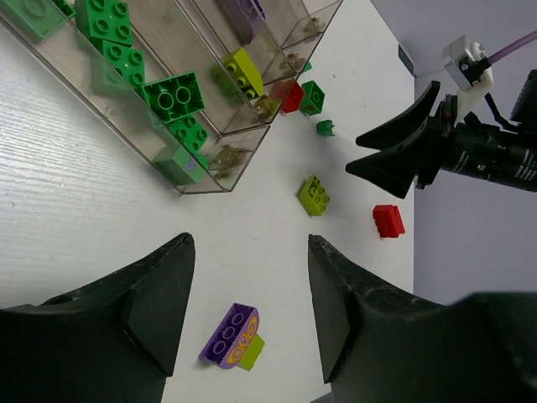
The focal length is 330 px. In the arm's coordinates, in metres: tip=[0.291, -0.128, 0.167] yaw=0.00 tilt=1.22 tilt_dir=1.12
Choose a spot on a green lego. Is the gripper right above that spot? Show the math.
Green lego: at (314, 197)
Spot straight below the gripper: (100, 242)
Error right in the picture: about 0.261 m
Error up in the picture: about 0.060 m
Picture right, in the arm's axes = (cos(yaw), sin(yaw)) = (cos(0.00), sin(0.00)) = (1.000, 0.000)
Picture up, in the arm's axes = (-sin(yaw), cos(yaw)) = (0.000, 1.000)
Move = error right * picture right + error up * picture up = 0.261 * (1.000, 0.000) + 0.060 * (0.000, 1.000) = (0.261, 0.060) m
Goal = tip + move = (0.291, -0.128) + (0.261, 0.060) = (0.552, -0.068) m
Distance to move = sqrt(0.261^2 + 0.060^2) = 0.268 m
Lined up (within 0.02 m)? 0.268 >= 0.02, so no
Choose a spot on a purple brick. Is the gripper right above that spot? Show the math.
Purple brick: at (224, 350)
Spot straight below the gripper: (100, 242)
Error right in the picture: about 0.109 m
Error up in the picture: about -0.099 m
Picture right, in the arm's axes = (cos(yaw), sin(yaw)) = (cos(0.00), sin(0.00)) = (1.000, 0.000)
Picture up, in the arm's axes = (-sin(yaw), cos(yaw)) = (0.000, 1.000)
Move = error right * picture right + error up * picture up = 0.109 * (1.000, 0.000) + (-0.099) * (0.000, 1.000) = (0.109, -0.099) m
Goal = tip + move = (0.291, -0.128) + (0.109, -0.099) = (0.400, -0.227) m
Distance to move = sqrt(0.109^2 + (-0.099)^2) = 0.147 m
Lined up (within 0.02 m)? 0.147 >= 0.02, so no
